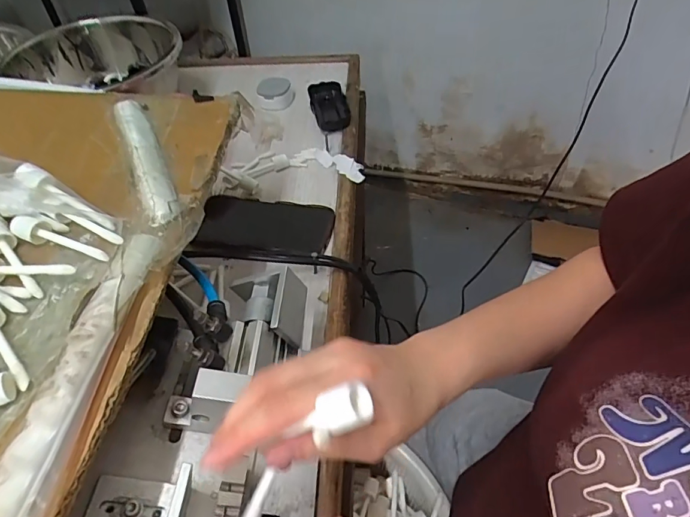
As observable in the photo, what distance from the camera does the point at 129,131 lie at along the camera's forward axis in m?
0.408

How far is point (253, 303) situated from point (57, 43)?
56.3 centimetres

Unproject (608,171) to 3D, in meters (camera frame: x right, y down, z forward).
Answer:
(0.809, -0.268, 1.382)

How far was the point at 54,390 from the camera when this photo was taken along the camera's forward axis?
0.828 feet

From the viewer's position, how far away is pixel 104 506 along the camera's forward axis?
295mm

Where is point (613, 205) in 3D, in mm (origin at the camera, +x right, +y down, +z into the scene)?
(206, -41, 345)

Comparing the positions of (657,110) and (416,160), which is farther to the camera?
(416,160)

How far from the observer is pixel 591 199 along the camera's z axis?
4.823 ft

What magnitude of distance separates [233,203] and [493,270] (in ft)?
3.495

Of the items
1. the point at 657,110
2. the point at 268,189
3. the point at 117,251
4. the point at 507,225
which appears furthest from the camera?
the point at 507,225

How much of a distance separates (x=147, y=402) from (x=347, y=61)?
70.1 cm

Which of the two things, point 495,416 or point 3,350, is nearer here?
point 3,350

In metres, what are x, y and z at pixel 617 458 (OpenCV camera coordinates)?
(0.130, 0.095, 0.215)

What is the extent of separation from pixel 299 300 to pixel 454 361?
0.506ft

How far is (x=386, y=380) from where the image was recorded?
0.774 ft

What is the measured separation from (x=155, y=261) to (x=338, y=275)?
208 mm

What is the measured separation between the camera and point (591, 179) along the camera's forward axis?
1412 mm

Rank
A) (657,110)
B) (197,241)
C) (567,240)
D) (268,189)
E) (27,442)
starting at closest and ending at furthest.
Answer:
(27,442) → (197,241) → (268,189) → (657,110) → (567,240)

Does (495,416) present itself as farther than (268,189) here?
No

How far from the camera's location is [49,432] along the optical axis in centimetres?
24.0

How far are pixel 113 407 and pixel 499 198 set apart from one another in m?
1.513

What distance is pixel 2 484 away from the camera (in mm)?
224

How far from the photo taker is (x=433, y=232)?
1.593 meters
